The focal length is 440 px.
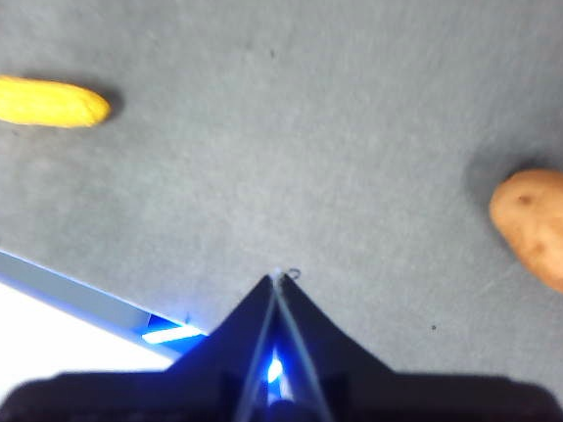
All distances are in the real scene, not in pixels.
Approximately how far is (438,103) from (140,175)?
0.272 metres

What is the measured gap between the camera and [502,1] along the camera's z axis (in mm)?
350

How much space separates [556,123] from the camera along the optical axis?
335 mm

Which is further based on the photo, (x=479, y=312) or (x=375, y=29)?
(x=375, y=29)

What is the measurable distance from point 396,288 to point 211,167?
191 millimetres

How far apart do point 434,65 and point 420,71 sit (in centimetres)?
1.2

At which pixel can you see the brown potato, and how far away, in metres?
(541, 227), 0.286 metres

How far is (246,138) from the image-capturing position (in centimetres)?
39.3

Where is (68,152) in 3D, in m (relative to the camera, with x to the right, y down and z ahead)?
(-0.211, -0.058, 0.436)

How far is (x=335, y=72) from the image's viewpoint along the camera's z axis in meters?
0.378

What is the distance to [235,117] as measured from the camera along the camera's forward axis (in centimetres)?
39.7

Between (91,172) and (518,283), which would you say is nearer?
(518,283)

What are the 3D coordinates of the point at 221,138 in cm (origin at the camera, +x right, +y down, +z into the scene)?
(-5.4, -6.6, 39.9)

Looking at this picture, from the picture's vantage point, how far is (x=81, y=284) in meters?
0.428

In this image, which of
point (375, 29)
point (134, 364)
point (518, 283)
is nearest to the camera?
point (518, 283)

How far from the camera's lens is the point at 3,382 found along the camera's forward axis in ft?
1.452

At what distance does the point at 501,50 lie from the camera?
1.141ft

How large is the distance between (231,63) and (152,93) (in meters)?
0.083
